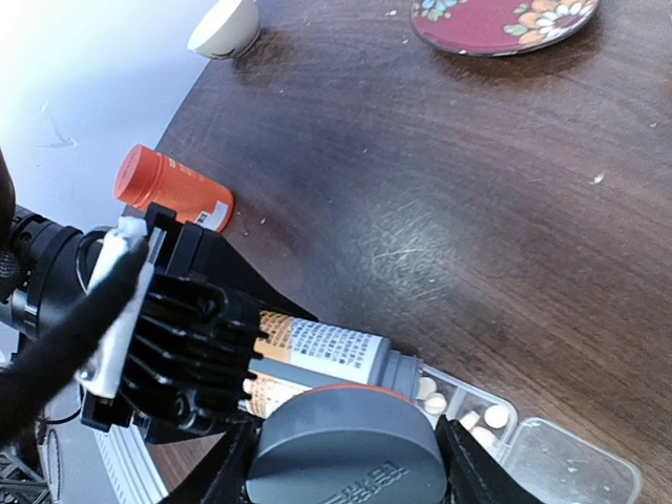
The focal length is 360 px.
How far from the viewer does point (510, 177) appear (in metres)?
0.189

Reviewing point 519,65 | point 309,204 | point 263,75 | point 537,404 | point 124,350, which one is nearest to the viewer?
point 124,350

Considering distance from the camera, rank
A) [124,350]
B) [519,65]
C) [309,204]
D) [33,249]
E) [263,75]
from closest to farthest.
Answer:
[124,350]
[33,249]
[519,65]
[309,204]
[263,75]

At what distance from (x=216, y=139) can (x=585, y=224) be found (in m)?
0.388

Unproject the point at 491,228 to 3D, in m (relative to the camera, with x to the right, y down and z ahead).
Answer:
(0.085, -0.012, 0.188)

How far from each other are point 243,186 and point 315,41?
0.184 meters

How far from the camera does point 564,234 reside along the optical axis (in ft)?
0.535

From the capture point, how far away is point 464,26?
0.755 feet

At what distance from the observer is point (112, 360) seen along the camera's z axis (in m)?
0.067

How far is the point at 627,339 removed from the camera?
0.424 ft

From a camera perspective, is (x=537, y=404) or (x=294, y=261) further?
(x=294, y=261)

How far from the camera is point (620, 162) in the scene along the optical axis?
0.152 m

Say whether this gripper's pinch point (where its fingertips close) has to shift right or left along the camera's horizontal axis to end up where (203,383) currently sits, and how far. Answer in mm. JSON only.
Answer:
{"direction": "left", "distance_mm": 31}

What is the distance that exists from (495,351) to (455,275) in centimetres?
4.8

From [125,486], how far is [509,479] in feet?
1.539

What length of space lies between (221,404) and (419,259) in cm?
15.8

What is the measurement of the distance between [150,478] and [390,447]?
0.374 m

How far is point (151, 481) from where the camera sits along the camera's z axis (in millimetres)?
292

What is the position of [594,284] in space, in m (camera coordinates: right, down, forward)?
(0.127, 0.017, 0.147)

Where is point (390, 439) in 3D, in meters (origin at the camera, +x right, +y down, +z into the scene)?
(0.011, 0.041, 0.069)

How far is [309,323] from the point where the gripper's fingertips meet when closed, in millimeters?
69

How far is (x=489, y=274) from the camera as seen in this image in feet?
0.594

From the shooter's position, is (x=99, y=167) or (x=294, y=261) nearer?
(x=294, y=261)

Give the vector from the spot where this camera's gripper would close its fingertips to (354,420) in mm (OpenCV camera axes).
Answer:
(1, -17, -21)

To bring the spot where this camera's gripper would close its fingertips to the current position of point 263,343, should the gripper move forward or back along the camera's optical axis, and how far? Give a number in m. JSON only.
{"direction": "forward", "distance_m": 0.052}

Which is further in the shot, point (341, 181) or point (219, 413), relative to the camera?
point (341, 181)

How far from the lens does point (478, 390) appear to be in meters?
0.165
